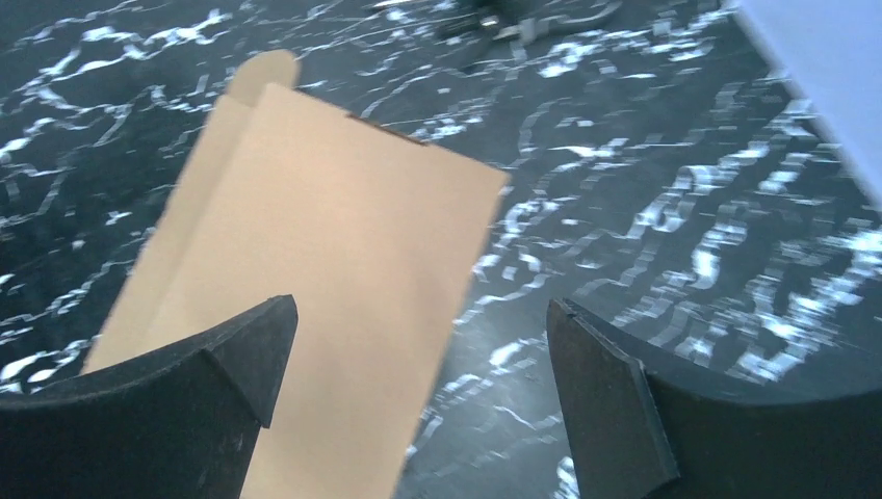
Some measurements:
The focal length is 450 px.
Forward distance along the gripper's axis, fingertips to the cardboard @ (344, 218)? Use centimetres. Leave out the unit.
13
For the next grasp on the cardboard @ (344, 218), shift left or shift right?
left
